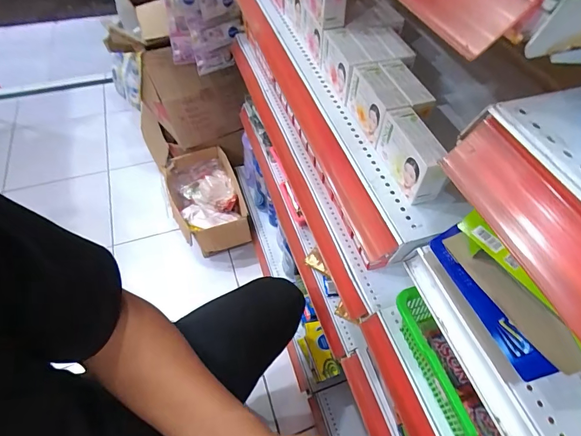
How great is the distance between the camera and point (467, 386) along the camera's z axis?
1.345 ft

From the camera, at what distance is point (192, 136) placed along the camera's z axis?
136.5 centimetres

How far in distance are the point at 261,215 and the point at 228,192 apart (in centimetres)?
16.8

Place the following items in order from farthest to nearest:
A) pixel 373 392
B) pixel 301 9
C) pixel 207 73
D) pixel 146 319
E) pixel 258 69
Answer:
pixel 207 73
pixel 258 69
pixel 373 392
pixel 301 9
pixel 146 319

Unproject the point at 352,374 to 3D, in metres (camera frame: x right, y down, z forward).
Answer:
(0.118, 0.294, 0.656)

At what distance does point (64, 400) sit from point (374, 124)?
18.85 inches

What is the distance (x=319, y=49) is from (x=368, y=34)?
2.93 inches

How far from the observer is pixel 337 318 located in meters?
0.775

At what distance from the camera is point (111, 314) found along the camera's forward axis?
1.353ft

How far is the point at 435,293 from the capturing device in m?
0.351

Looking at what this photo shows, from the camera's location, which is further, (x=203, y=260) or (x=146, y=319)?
(x=203, y=260)

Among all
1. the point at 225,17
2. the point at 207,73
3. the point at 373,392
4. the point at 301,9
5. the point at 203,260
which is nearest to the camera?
the point at 301,9

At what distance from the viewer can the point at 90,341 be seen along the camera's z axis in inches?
15.97

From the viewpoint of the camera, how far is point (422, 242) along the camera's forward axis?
36.7 centimetres

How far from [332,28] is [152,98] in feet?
2.836

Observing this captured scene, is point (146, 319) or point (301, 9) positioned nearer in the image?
point (146, 319)

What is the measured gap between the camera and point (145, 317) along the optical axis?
1.433 feet

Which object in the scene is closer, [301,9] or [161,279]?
[301,9]

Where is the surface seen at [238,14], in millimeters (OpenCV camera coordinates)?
(-149, -593, 1030)

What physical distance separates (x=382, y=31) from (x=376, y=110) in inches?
6.55

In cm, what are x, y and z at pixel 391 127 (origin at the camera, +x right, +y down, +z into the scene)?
(11.5, -10.3, 39.3)

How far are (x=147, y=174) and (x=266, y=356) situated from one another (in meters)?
1.142

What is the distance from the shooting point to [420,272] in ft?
1.206
